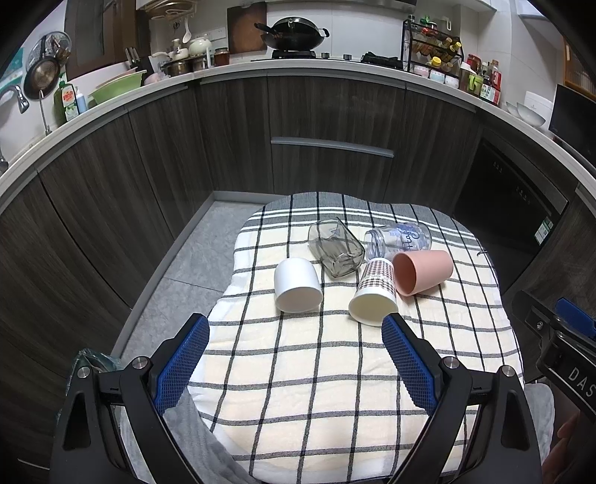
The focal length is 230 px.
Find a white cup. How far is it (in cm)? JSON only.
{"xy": [297, 285], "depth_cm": 30.4}
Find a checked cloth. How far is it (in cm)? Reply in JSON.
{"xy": [305, 397], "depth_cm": 25.9}
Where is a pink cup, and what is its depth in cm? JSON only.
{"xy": [419, 269], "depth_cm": 32.1}
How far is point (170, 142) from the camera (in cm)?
82.6
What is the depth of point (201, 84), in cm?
82.6
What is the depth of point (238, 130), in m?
1.01
